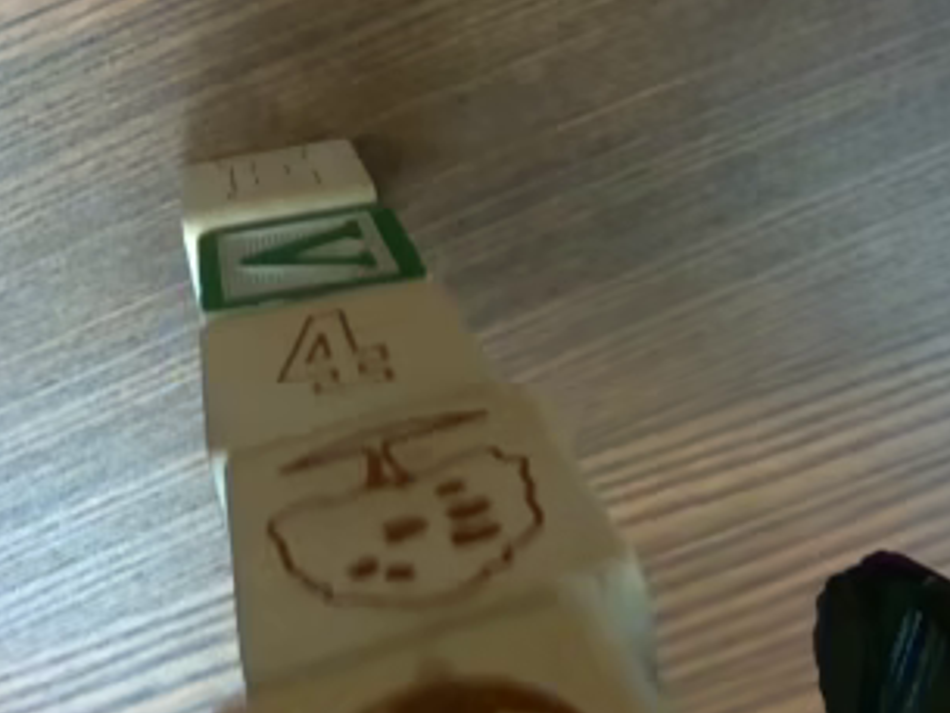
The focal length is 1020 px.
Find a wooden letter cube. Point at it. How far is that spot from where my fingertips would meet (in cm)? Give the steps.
Where the fingertips would meet: pixel (350, 606), depth ≈ 9.5 cm
Wooden letter cube: pixel (409, 515), depth ≈ 8.5 cm
Ahead = object depth - fingertip depth = 8.5 - 9.5 = -1.0 cm
Right of the fingertips ≈ 0.5 cm
Down from the fingertips ≈ -1.1 cm
Total distance = sqrt(ahead^2 + right^2 + down^2) = sqrt((-1.0)^2 + 0.5^2 + (-1.1)^2) = 1.6 cm
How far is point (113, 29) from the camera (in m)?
0.171
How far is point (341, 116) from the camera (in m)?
0.181
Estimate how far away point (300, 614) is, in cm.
7.7
